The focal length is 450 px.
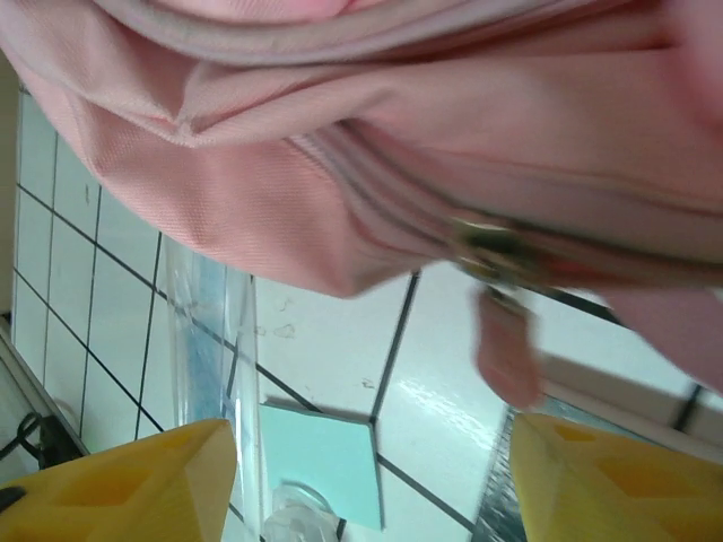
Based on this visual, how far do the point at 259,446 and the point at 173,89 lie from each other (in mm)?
212

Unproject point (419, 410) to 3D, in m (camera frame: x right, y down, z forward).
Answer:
(0.025, 0.057, 0.188)

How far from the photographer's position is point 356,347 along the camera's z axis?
8.15 inches

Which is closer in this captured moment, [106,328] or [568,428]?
[568,428]

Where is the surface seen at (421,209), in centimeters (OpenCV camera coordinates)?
(1.3, -1.5, 9.8)

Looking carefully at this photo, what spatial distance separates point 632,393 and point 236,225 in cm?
13.0

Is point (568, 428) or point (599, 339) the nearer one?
point (568, 428)

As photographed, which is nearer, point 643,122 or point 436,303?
point 643,122

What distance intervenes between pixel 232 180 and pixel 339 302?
109mm

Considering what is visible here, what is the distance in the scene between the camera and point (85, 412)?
1.369 ft

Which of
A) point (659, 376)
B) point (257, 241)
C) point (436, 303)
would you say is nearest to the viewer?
point (257, 241)

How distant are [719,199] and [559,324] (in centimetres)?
6.9

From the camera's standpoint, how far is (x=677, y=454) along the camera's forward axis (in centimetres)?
7.0

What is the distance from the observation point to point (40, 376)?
490 mm

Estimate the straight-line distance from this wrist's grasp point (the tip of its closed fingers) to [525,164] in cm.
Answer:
6.8

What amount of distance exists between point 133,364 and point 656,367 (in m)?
0.345

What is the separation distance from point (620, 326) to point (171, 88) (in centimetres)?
14.3

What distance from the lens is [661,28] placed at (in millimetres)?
95

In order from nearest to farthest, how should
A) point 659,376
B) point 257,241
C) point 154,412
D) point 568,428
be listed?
1. point 568,428
2. point 257,241
3. point 659,376
4. point 154,412

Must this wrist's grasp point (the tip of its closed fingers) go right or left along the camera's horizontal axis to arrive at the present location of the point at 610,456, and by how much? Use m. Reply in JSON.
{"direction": "right", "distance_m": 0.038}

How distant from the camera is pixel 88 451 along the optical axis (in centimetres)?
42.0

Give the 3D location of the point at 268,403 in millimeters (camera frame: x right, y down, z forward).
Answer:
(-52, 71, 249)

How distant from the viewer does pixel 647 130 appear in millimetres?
94

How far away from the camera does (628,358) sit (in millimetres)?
139

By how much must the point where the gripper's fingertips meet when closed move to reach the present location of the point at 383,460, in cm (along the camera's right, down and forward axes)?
(0.8, 4.9, 10.9)

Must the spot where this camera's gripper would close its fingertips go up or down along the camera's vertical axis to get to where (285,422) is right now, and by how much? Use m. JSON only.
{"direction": "down", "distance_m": 0.045}

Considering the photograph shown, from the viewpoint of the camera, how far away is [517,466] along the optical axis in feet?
0.287
